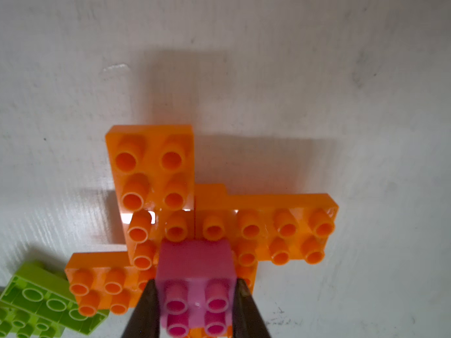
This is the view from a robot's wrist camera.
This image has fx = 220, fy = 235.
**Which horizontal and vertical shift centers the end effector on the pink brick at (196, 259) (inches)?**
0.0 in left, then 0.6 in up

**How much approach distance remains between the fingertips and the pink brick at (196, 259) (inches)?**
approximately 0.2 in

